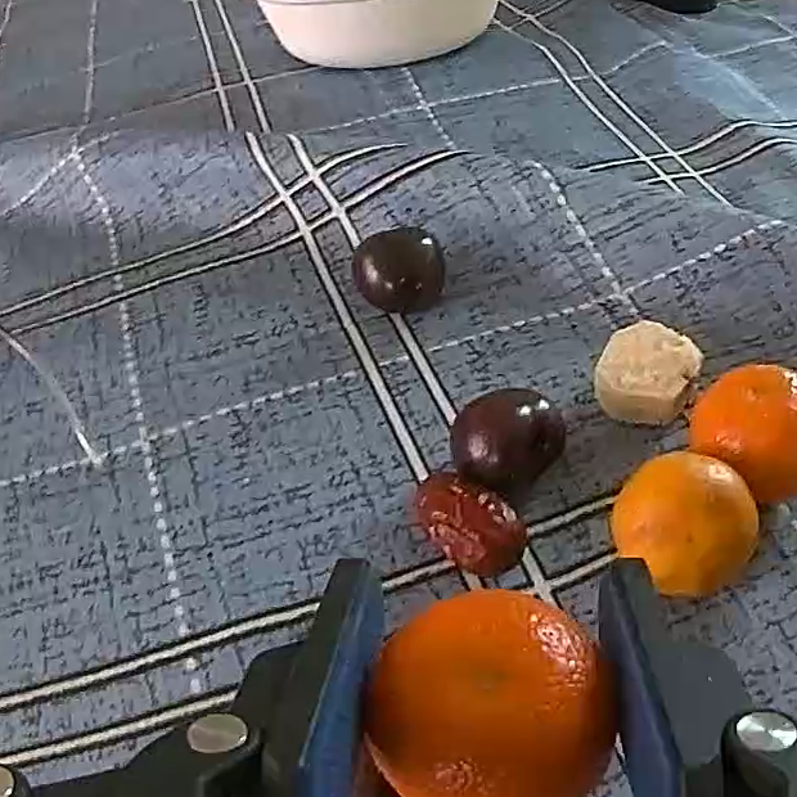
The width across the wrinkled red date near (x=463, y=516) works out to 1.9 centimeters.
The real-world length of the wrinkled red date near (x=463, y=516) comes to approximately 2.9 centimeters.
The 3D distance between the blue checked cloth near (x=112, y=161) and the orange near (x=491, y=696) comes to 27.5 centimeters.
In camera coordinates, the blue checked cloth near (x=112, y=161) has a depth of 28.5 centimeters.
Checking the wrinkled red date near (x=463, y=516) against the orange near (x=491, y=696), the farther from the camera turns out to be the wrinkled red date.
